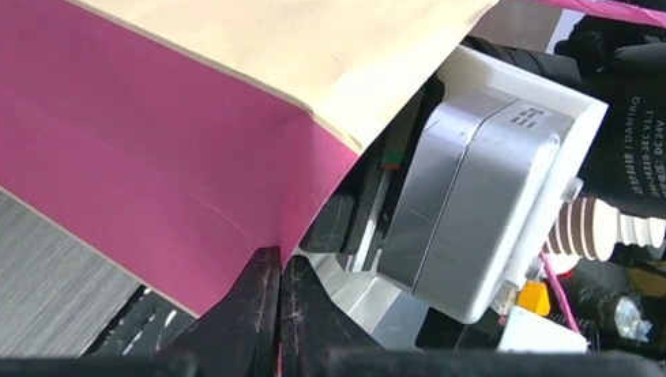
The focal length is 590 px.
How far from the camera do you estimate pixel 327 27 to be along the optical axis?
0.132m

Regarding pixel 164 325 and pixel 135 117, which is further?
pixel 164 325

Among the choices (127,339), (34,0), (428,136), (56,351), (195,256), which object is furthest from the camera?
(127,339)

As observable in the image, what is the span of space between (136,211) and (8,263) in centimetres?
20.5

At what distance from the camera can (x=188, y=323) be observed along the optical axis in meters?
0.433

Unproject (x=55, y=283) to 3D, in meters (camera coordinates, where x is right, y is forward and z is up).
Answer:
(-0.171, 0.349, -0.059)

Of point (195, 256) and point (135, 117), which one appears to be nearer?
point (135, 117)

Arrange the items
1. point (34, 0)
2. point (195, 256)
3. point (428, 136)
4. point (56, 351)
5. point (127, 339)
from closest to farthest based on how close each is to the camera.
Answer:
1. point (428, 136)
2. point (34, 0)
3. point (195, 256)
4. point (56, 351)
5. point (127, 339)

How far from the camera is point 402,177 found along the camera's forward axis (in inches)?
7.01

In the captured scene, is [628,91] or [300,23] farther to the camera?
[628,91]

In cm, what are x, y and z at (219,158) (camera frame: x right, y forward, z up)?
(-2.6, 13.4, 0.7)

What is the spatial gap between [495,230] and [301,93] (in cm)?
4.6

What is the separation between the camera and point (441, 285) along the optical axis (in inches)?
5.00

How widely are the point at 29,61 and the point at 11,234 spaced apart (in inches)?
8.20

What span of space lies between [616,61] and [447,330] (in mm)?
117

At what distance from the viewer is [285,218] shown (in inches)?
5.22

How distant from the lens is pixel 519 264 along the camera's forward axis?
0.412ft

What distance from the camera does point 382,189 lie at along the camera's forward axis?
179 mm

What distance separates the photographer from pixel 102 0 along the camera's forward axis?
0.132 meters

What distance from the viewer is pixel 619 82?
18.8cm

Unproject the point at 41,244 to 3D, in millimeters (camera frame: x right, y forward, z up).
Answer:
(-176, 341, -34)

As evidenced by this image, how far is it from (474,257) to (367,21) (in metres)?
0.058

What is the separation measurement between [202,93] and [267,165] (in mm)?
21
